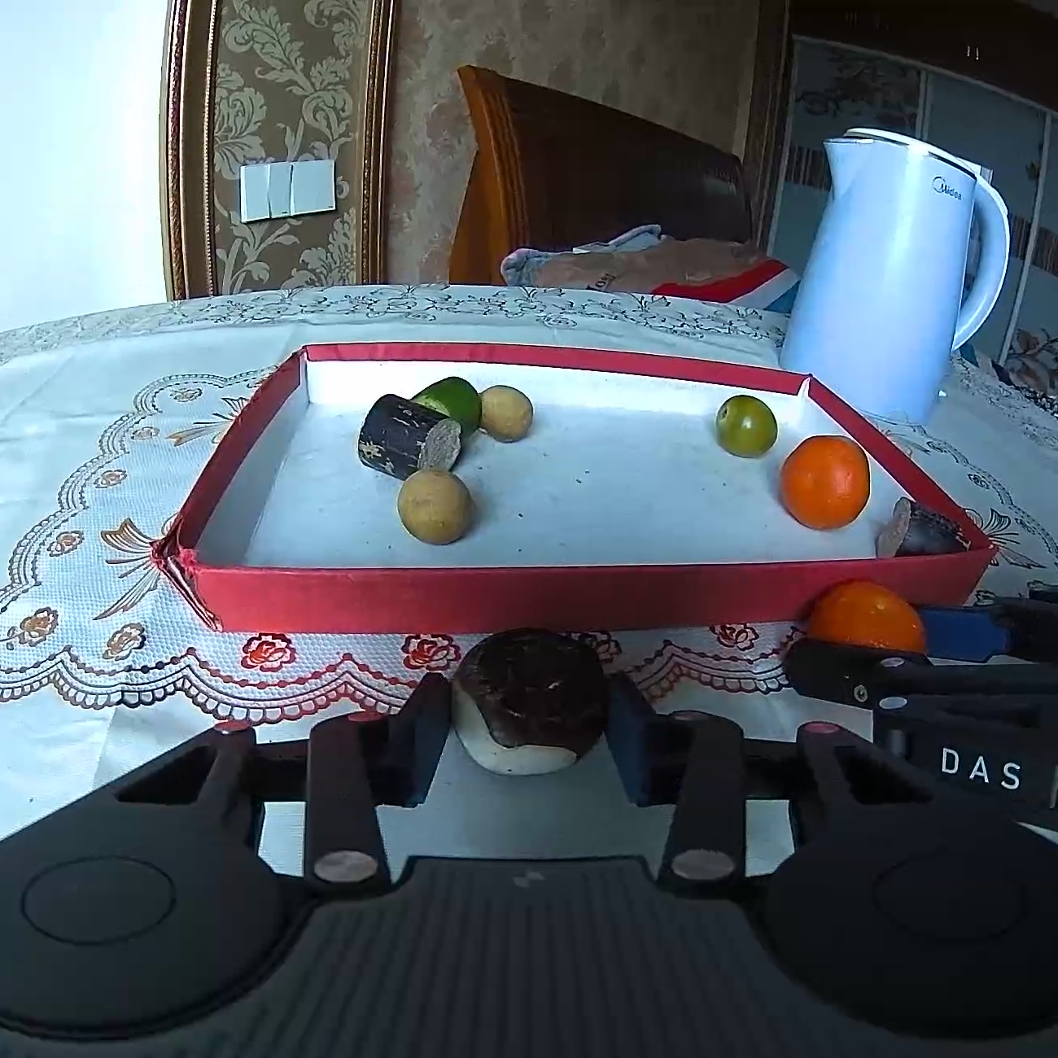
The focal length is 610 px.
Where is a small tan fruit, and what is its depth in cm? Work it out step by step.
Position in the image: (435, 504)
Endpoints: (397, 507), (472, 507)
Size in the image = 472 - 397 = 75 px
True size ≈ 2.7 cm
Depth = focal length · true size / size in the image = 610 · 2.7 / 75 = 22.0 cm
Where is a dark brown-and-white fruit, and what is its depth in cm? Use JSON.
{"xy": [530, 699], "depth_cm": 14.1}
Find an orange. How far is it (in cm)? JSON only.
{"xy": [824, 475], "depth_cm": 24.5}
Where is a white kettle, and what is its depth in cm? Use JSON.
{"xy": [878, 321], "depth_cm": 39.3}
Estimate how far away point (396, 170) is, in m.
0.983
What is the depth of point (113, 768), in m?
0.134
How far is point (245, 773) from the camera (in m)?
0.082
